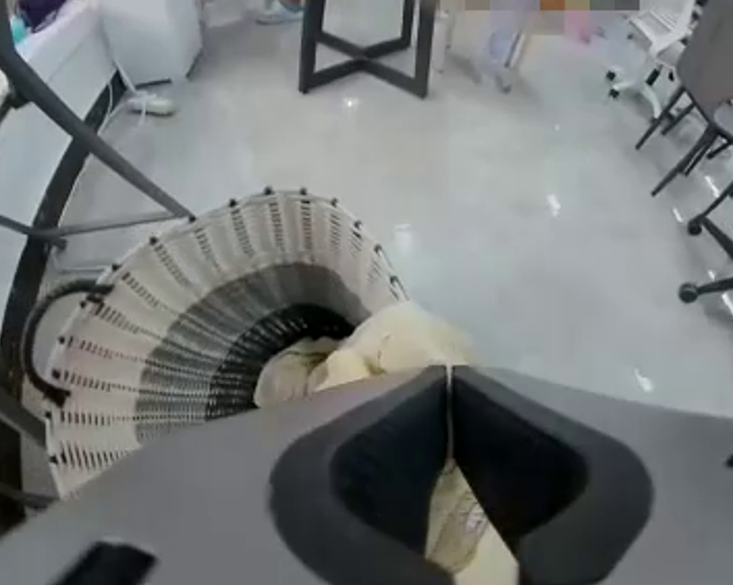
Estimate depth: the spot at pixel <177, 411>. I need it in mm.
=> approx. 447 mm
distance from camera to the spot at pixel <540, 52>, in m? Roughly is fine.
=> approx. 1.30 m
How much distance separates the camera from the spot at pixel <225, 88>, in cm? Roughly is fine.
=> approx. 98 cm
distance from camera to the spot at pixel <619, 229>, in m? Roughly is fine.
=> approx. 0.82 m
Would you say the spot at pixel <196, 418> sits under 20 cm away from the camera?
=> nope
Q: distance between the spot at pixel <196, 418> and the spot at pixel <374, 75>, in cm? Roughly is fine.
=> approx. 121 cm
